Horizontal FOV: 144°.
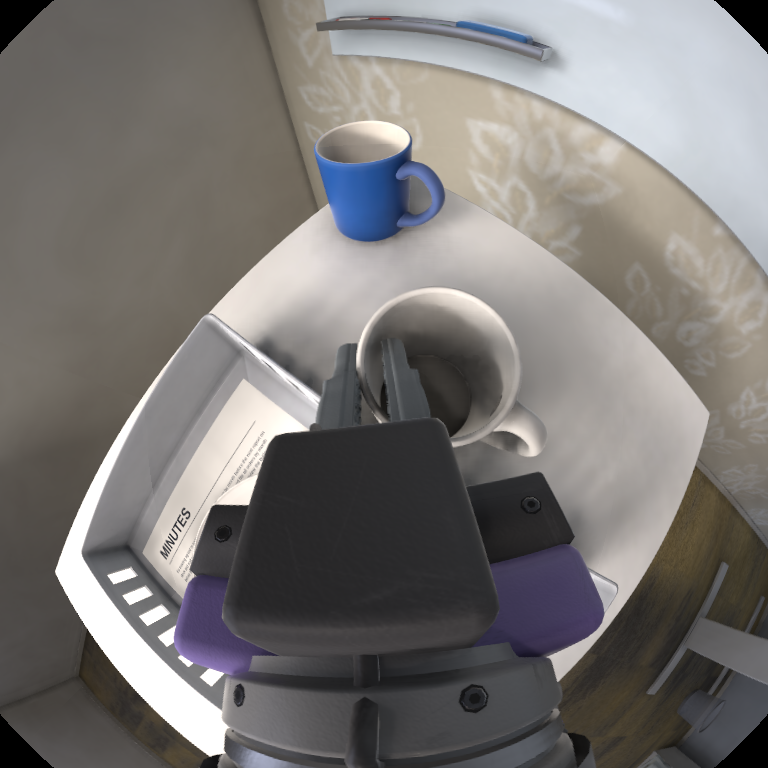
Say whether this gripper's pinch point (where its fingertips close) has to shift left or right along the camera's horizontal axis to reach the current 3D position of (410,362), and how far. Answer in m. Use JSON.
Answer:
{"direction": "right", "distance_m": 0.027}

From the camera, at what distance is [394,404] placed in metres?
0.111

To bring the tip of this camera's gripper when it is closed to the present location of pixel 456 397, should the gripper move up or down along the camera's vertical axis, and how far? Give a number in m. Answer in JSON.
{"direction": "down", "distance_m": 0.026}

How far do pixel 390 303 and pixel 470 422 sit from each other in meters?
0.097

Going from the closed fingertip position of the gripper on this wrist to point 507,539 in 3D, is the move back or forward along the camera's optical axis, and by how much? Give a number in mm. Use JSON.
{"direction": "back", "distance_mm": 118}

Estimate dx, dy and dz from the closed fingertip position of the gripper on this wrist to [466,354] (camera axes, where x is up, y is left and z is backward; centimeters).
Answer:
(0.4, -6.2, -3.1)

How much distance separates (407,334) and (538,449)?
4.10 inches

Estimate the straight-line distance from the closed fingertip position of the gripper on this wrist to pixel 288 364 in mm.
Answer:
105

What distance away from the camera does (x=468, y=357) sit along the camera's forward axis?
0.199 m

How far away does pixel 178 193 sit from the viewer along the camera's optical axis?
589mm

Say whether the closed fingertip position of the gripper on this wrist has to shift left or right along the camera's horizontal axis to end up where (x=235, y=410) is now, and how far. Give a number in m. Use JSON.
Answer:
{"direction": "left", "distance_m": 0.115}

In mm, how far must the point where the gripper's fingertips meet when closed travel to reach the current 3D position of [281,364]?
109

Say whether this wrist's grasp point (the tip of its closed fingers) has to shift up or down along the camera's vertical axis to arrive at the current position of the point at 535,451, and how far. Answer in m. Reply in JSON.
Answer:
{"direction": "down", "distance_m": 0.052}

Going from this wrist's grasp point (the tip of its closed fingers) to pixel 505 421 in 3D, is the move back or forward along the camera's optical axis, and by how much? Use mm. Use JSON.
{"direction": "back", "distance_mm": 27}

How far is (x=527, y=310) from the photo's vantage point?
0.247 m

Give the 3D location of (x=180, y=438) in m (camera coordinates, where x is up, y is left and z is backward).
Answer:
(-0.048, 0.178, -0.223)

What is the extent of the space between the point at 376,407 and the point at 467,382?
0.113 meters

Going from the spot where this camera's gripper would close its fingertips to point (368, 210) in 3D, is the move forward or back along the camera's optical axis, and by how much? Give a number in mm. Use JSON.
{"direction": "forward", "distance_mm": 59}

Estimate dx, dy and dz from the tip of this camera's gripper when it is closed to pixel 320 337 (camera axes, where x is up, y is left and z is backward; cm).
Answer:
(2.2, 4.6, -8.1)

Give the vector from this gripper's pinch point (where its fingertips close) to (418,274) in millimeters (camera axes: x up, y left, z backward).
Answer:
(82, -38, -92)
